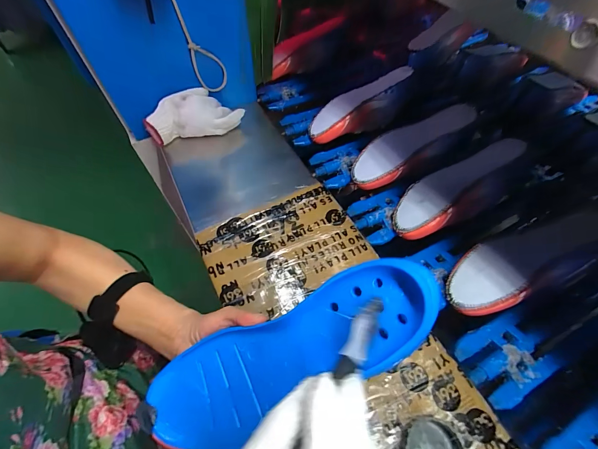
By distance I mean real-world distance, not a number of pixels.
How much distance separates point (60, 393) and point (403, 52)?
0.907 metres

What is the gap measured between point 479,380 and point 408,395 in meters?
0.115

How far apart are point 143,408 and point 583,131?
2.551 feet

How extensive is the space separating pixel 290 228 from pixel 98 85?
460 millimetres

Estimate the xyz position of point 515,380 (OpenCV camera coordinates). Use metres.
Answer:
(0.293, 0.212, 0.402)

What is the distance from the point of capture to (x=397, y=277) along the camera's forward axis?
9.46 inches

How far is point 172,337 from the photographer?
319 millimetres

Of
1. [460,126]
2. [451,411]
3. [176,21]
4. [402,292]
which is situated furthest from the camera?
[460,126]

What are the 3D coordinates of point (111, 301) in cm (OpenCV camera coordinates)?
(-21.9, 9.0, 33.5)

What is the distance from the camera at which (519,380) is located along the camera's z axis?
1.319ft

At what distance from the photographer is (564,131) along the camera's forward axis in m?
0.546

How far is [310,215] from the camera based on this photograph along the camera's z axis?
0.498m

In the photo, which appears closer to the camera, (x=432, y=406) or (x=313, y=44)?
(x=432, y=406)

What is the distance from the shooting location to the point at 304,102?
0.742 metres

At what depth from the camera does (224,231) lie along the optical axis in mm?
479

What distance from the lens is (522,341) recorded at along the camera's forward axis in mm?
427

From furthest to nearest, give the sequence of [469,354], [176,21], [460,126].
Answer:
[460,126], [176,21], [469,354]

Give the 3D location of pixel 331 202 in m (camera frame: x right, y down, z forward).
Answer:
(0.056, -0.039, 0.512)

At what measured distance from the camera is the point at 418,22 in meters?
0.897

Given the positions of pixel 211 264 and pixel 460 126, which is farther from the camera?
pixel 460 126

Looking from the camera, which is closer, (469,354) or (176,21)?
(469,354)

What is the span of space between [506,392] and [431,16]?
0.986 metres
